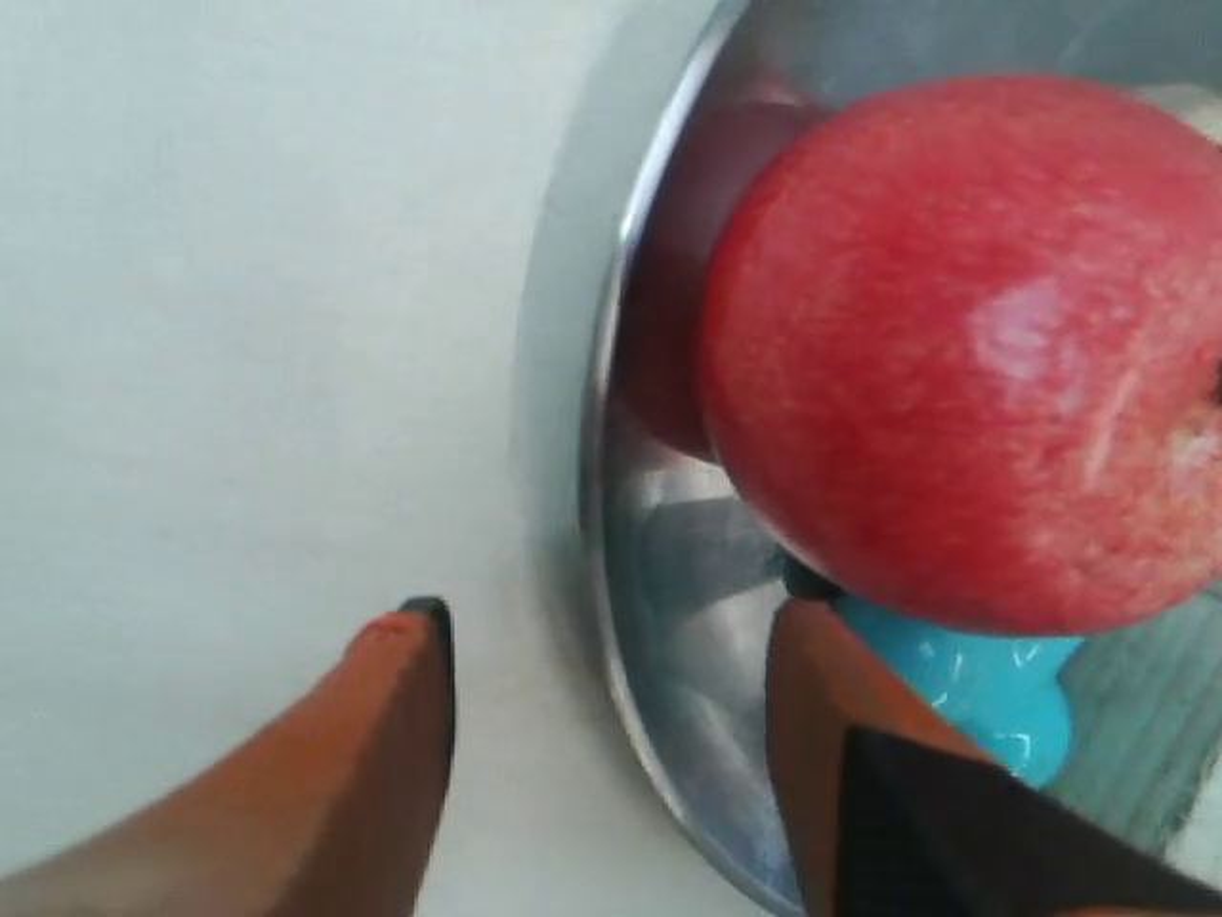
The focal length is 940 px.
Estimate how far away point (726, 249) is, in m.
0.137
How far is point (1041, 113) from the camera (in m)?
0.114
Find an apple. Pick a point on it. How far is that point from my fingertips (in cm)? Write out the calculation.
Where the fingertips would meet: pixel (621, 667), depth: about 12.0 cm
Apple: pixel (961, 333), depth: about 10.6 cm
Forward = object depth - fingertip depth = 10.6 - 12.0 = -1.4 cm
Right of the fingertips: about 3.8 cm
Down from the fingertips: about -4.1 cm
Straight-line distance = sqrt(forward^2 + right^2 + down^2) = sqrt((-1.4)^2 + 3.8^2 + (-4.1)^2) = 5.8 cm
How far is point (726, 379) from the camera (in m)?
0.129
